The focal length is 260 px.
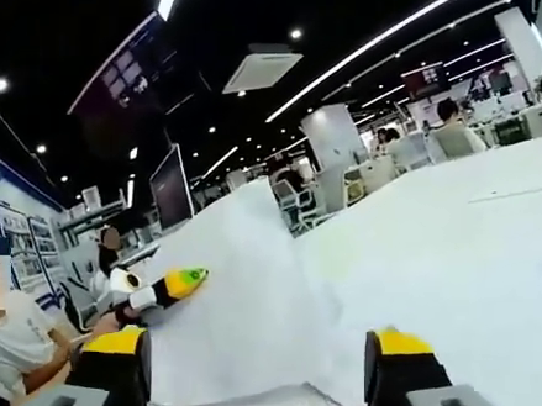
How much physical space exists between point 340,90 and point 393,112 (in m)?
1.233

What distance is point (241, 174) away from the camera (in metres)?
5.158

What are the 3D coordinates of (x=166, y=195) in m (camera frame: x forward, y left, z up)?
(0.852, 0.363, 0.029)

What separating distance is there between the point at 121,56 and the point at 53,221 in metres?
4.374

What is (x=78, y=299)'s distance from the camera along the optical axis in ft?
6.666

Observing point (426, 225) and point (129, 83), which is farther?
point (129, 83)

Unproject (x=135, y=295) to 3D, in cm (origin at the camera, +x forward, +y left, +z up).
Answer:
(26.3, 16.0, -10.8)

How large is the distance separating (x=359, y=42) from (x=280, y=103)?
2023mm

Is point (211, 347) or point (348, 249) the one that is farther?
point (348, 249)

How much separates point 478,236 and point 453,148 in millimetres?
2171

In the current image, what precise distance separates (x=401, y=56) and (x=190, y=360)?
19.875ft

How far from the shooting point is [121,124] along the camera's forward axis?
0.807 metres

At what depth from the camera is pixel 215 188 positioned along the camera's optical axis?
5182 millimetres

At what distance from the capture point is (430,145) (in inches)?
118.39

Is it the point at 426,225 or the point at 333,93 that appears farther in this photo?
the point at 333,93

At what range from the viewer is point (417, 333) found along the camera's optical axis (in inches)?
6.82

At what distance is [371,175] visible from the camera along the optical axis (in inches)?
138.69

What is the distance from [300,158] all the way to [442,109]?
3.452 metres

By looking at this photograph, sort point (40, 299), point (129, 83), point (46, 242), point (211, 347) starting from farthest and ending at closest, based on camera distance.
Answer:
point (46, 242) → point (40, 299) → point (129, 83) → point (211, 347)

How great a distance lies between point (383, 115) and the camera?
499.8 cm

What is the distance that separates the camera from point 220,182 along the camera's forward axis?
517.4 cm

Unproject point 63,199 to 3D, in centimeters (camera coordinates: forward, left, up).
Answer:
(414.3, 428.2, 14.4)

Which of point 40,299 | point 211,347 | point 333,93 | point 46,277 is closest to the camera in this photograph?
point 211,347
